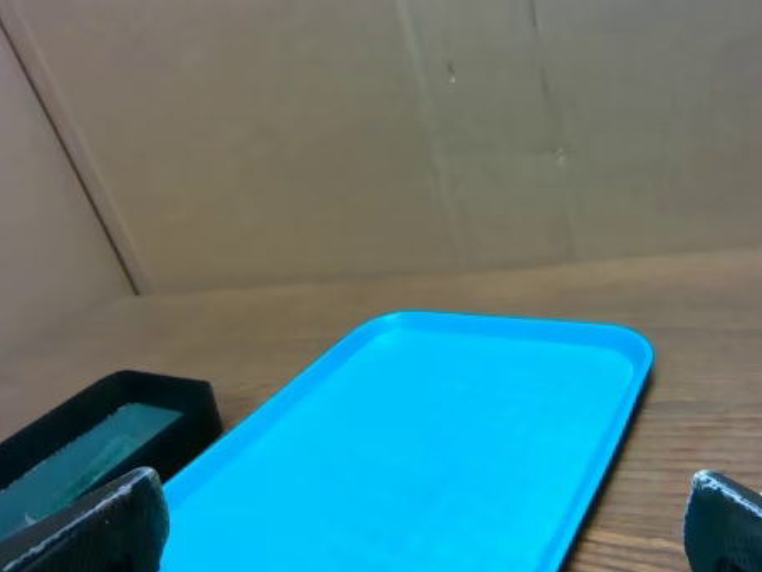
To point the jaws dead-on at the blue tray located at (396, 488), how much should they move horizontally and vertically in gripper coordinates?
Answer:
Left: 19mm; down: 194mm.
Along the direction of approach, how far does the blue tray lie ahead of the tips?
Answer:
206mm.
